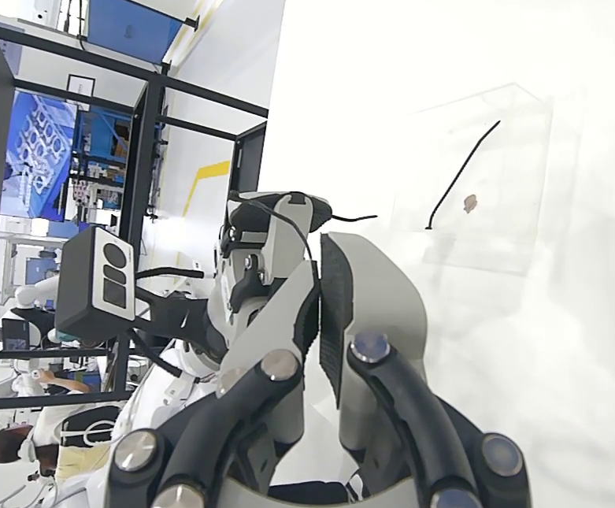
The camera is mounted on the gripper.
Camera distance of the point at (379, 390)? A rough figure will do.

3 in.

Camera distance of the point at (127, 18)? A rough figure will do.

151 in.

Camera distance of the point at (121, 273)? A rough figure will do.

10 in.

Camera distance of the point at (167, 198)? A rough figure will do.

165 in.

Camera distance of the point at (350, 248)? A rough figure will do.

4 in.

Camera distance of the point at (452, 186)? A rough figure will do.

12 in.

